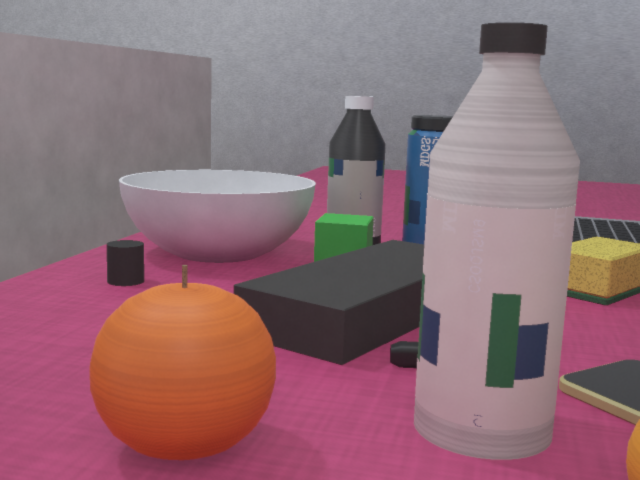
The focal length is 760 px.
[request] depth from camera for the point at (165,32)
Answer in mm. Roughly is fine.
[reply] about 4186 millimeters
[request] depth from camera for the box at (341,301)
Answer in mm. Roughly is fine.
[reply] about 480 millimeters
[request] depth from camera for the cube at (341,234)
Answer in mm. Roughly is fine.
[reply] about 695 millimeters
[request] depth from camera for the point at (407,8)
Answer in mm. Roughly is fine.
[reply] about 3355 millimeters
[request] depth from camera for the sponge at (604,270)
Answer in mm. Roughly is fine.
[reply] about 623 millimeters
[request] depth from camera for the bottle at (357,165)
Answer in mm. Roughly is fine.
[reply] about 785 millimeters
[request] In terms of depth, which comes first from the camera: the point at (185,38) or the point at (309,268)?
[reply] the point at (309,268)
